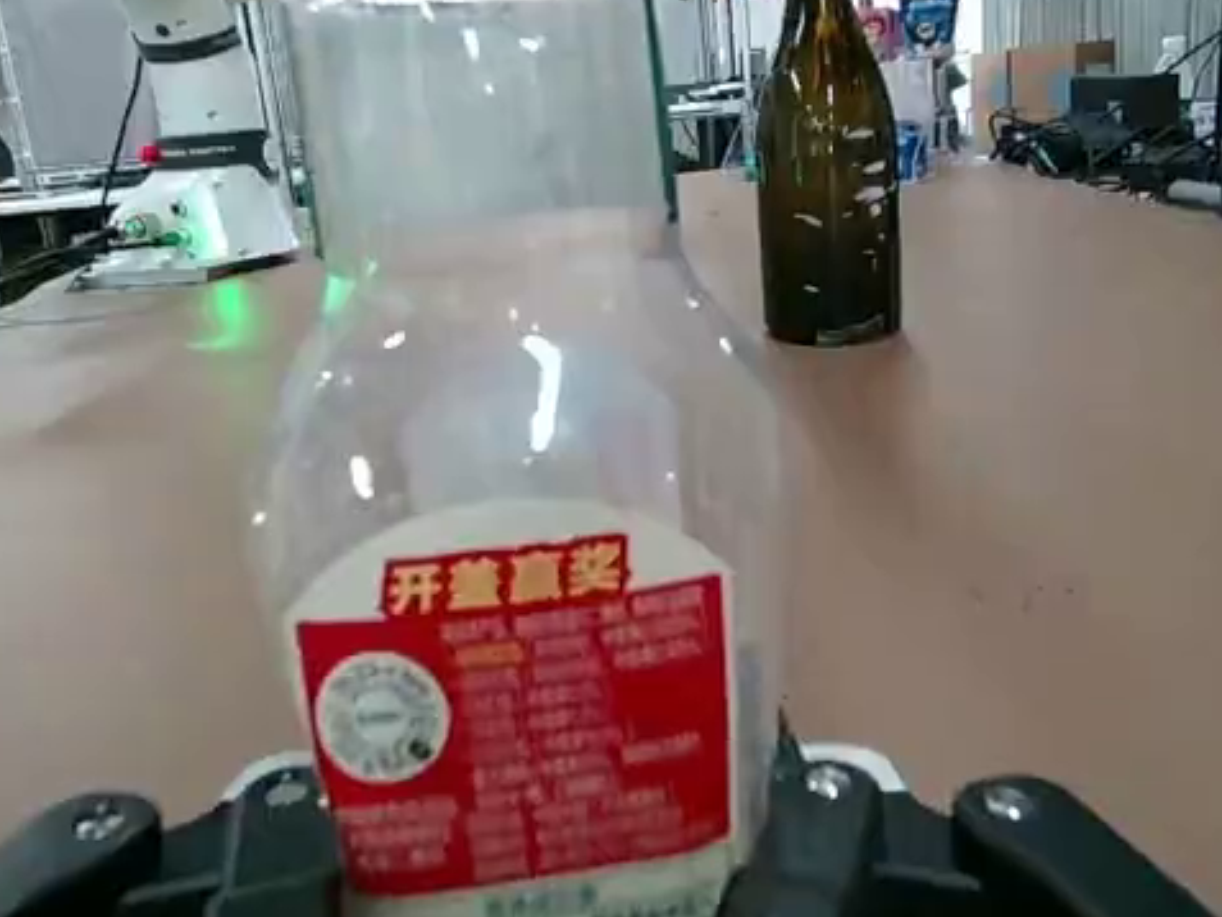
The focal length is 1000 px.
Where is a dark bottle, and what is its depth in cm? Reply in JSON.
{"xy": [828, 165], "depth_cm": 57.8}
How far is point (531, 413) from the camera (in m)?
0.088
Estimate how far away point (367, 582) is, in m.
0.081
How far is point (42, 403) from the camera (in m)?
0.630
